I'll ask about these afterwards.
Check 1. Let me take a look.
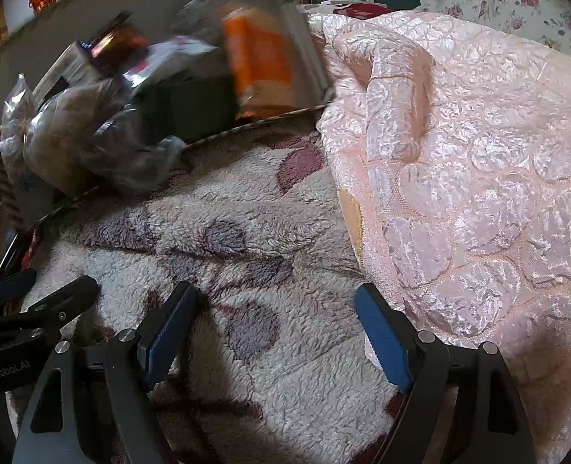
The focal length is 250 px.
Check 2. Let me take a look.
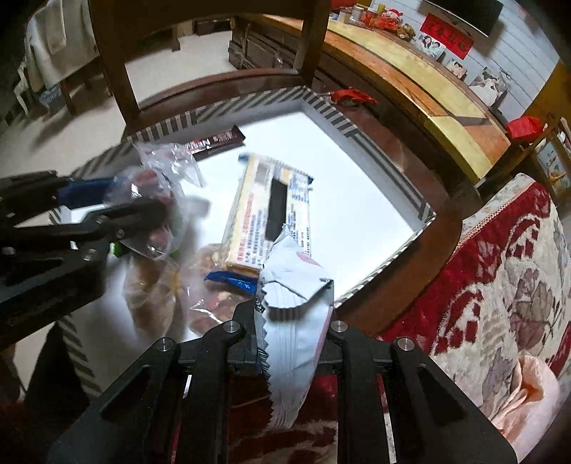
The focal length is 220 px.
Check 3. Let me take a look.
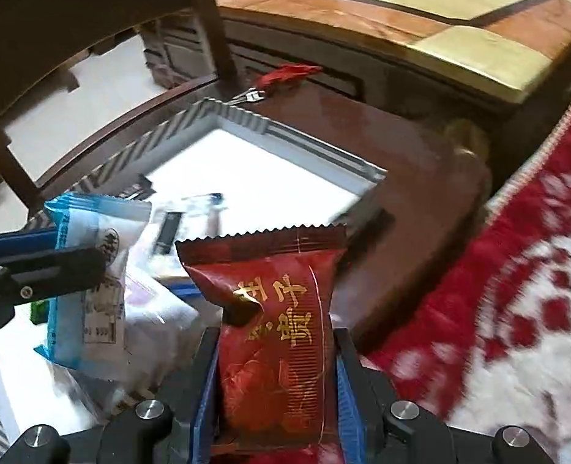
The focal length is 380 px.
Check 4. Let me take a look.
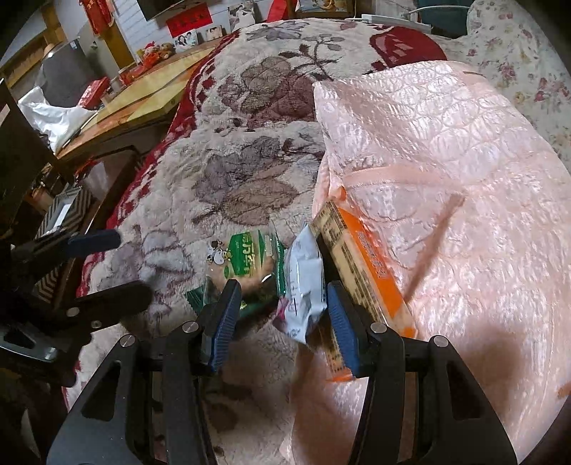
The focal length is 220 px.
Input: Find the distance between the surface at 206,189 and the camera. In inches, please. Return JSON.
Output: {"estimate_in": 9.4}
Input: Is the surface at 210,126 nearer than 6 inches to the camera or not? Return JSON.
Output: {"estimate": false}
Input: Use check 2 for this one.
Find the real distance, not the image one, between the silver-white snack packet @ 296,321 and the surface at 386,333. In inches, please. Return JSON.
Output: {"estimate_in": 6.3}
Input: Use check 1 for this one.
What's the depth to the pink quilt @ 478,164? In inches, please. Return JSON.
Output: {"estimate_in": 3.3}
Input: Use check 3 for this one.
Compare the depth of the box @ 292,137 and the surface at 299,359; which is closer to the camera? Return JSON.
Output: {"estimate": "surface at 299,359"}
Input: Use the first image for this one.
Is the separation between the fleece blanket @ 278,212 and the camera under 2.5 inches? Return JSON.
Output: {"estimate": false}
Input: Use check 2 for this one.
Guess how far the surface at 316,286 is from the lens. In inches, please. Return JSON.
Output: {"estimate_in": 3.0}
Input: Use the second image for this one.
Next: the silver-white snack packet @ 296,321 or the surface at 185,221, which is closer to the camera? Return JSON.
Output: {"estimate": "silver-white snack packet @ 296,321"}
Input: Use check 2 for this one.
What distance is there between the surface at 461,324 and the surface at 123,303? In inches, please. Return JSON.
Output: {"estimate_in": 13.6}
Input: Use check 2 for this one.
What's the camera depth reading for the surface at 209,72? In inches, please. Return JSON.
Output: {"estimate_in": 40.4}
